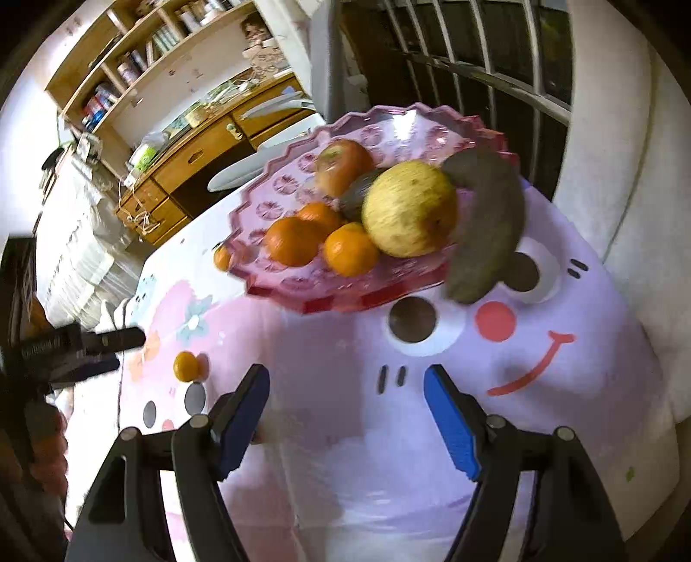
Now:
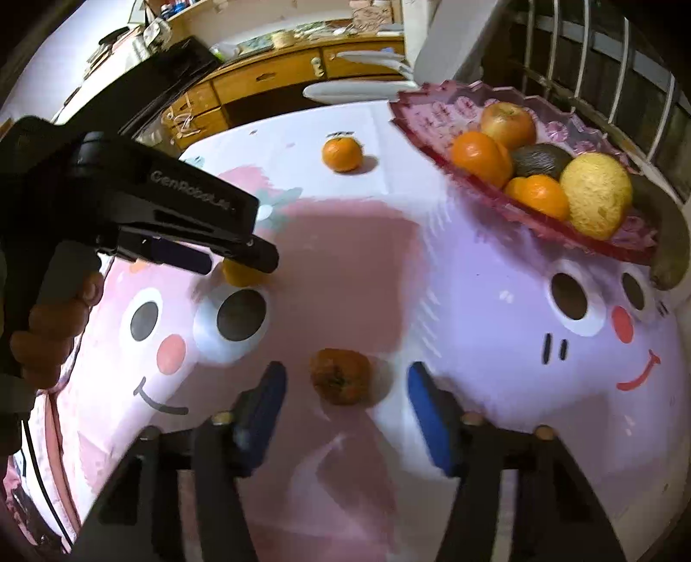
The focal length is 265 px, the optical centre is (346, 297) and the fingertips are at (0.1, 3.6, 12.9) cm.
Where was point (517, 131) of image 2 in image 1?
[343, 171]
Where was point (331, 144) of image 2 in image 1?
[216, 254]
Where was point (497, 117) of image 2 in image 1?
[326, 165]
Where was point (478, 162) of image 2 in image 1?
[279, 252]
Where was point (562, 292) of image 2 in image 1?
[401, 319]
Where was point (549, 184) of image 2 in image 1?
[344, 237]
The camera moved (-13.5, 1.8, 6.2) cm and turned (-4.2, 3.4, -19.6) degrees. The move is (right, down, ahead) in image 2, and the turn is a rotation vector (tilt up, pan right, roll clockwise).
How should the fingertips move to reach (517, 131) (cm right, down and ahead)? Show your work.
In image 1: (343, 171)
Lens distortion: too large to triangulate
Depth ≈ 17.3 cm
Right of the camera ≈ 16.1 cm
Down from the camera ≈ -15.6 cm
From the fingertips = (right, down, depth) − fingertips = (16.1, -15.6, 17.3) − (0.1, 3.6, 12.9) = (16.0, -19.2, 4.4) cm
Between the fingers? no
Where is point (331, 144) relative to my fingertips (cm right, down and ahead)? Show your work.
In image 1: (216, 254)
Lens distortion: too large to triangulate
Depth ≈ 22.4 cm
Right of the camera ≈ -1.5 cm
Down from the camera ≈ -14.7 cm
From the fingertips = (right, down, depth) − fingertips = (-1.5, -14.7, 22.4) − (0.1, 3.6, 12.9) = (-1.6, -18.3, 9.5) cm
Between the fingers? no
